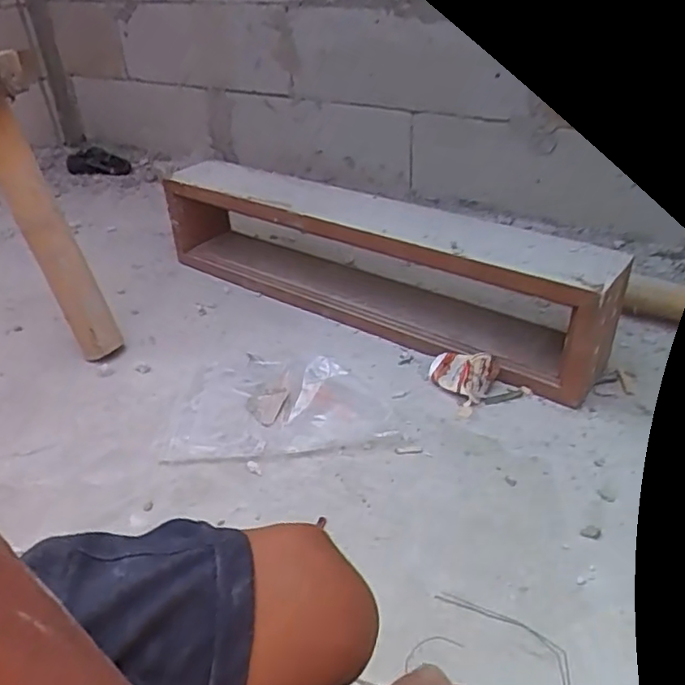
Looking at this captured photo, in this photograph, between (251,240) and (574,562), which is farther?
(251,240)

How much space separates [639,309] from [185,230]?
81.8 cm

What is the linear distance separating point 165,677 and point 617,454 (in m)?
0.601

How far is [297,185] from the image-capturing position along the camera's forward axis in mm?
1058

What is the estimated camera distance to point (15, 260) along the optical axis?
4.336 feet

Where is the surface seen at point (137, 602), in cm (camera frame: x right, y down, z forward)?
(-10.0, 12.7, 29.7)

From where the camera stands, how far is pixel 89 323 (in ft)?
3.109

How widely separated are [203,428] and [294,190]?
0.469 metres

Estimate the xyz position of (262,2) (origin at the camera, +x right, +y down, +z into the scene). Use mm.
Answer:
(-164, -698, 1252)

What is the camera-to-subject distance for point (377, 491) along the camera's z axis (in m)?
0.709

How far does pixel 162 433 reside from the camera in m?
0.807

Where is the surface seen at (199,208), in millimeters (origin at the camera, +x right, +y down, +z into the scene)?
(-266, -248, 1130)

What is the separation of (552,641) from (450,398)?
0.341 m

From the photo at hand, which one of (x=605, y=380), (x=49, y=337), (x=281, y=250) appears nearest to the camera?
(x=605, y=380)

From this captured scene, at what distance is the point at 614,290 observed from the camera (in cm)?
75.2

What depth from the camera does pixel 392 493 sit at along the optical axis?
27.83 inches

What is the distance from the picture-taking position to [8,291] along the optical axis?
1135 millimetres

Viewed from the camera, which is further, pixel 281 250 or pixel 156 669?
pixel 281 250

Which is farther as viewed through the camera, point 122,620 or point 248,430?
point 248,430

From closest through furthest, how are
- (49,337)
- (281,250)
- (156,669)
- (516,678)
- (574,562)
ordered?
(156,669) → (516,678) → (574,562) → (49,337) → (281,250)

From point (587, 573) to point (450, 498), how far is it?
159mm

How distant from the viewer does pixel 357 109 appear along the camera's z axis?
1.234m

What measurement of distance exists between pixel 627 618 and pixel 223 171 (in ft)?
2.977
